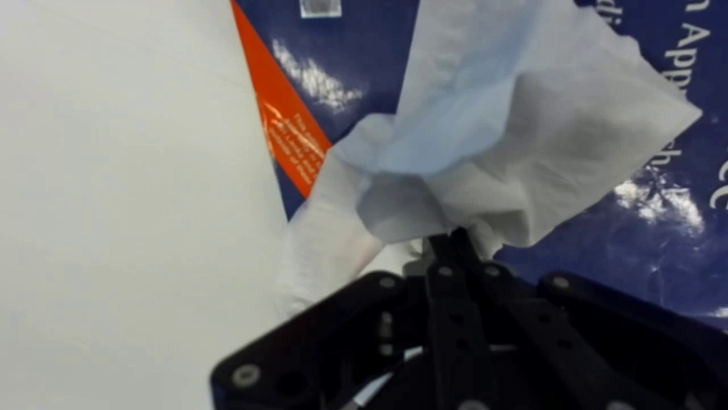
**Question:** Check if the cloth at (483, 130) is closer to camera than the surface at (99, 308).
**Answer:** Yes

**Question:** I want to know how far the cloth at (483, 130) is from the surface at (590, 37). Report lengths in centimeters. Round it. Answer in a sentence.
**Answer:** The direct distance between the cloth at (483, 130) and the surface at (590, 37) works out to 4 centimeters.

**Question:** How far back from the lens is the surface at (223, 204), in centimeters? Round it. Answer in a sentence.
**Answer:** From where the picture was taken, the surface at (223, 204) is about 24 centimeters away.

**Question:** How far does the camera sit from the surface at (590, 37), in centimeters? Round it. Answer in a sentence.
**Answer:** From the lens, the surface at (590, 37) is about 13 centimeters away.

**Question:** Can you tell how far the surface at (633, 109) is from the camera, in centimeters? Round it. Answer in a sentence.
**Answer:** Measured from the camera, the surface at (633, 109) is 13 centimeters away.

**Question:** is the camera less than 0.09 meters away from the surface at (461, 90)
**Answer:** No

